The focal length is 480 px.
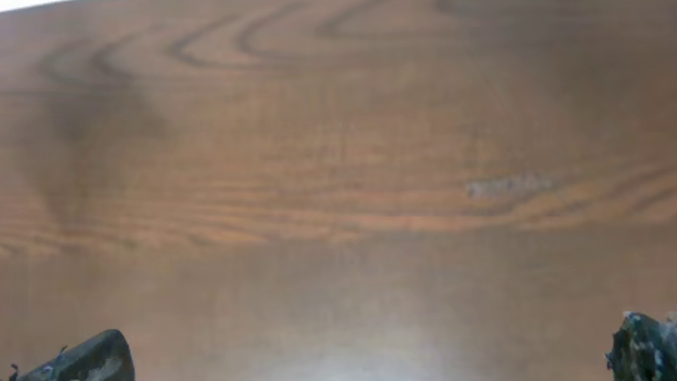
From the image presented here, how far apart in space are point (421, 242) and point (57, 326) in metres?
0.430

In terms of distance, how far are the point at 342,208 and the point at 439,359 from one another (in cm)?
17.9

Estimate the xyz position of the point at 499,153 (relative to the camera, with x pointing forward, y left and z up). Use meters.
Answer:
(0.482, -0.165, 0.038)

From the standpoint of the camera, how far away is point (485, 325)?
0.448m

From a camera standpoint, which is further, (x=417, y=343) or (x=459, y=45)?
(x=459, y=45)

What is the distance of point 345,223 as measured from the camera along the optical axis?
506 millimetres

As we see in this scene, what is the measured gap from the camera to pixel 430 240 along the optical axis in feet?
1.575

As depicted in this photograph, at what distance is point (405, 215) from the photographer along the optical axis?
0.492m

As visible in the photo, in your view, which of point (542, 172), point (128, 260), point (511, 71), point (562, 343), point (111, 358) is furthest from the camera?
point (128, 260)

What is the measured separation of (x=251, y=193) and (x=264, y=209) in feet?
0.084

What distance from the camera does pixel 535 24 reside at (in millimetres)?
505

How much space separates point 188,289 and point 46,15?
45.3 centimetres

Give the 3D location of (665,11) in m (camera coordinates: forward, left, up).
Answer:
(0.474, -0.334, 0.183)

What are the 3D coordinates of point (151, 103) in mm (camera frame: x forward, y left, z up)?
(604, 230, 108)

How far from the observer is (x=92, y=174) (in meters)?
0.601

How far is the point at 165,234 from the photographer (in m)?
0.556

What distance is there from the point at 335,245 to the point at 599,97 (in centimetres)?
30.6

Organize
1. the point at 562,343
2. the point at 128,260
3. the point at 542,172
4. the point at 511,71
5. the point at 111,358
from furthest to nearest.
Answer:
the point at 128,260, the point at 511,71, the point at 542,172, the point at 562,343, the point at 111,358

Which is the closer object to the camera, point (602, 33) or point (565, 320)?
point (565, 320)

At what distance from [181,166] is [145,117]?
8.6cm

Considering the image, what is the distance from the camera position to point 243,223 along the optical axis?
0.535 meters

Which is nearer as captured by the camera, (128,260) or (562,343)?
(562,343)

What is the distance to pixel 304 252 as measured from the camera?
51.0 centimetres
